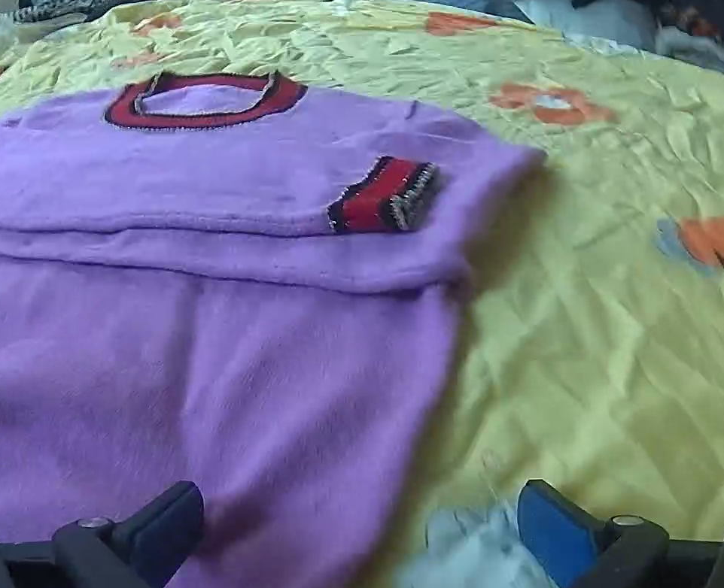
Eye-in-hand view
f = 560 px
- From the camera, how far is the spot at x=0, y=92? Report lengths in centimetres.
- Approx. 54 cm.
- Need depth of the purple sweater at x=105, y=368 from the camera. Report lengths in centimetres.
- Approx. 17 cm.
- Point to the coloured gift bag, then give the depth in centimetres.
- I'd need a view that shows the coloured gift bag, and this one doesn't.
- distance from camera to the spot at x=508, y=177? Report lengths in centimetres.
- Approx. 28 cm.
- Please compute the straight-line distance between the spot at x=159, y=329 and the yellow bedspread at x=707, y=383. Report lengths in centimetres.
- Approx. 20 cm.
